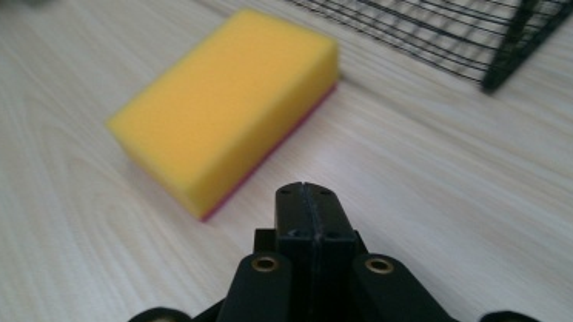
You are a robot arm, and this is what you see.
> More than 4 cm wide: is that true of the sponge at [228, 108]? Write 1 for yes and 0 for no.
1
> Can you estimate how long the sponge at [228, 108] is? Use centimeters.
10.9
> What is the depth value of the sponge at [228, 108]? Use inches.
6.2
